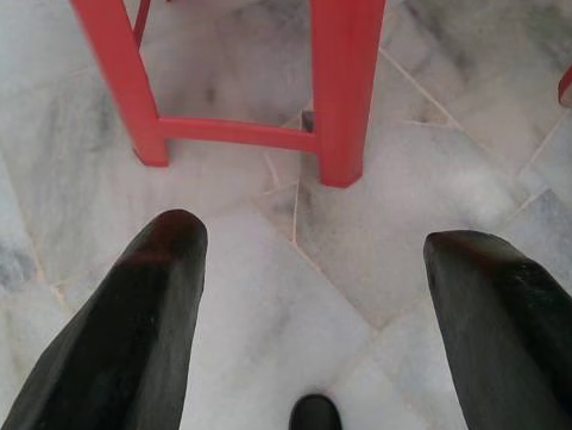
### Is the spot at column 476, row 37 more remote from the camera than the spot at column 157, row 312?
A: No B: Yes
B: Yes

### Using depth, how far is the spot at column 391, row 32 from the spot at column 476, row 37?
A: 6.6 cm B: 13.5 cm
B: 13.5 cm

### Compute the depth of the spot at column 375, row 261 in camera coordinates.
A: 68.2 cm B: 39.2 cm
A: 68.2 cm

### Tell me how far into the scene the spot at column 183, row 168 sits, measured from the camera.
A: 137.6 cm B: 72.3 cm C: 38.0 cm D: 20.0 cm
B: 72.3 cm

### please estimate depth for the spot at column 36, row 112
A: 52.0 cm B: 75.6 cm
B: 75.6 cm

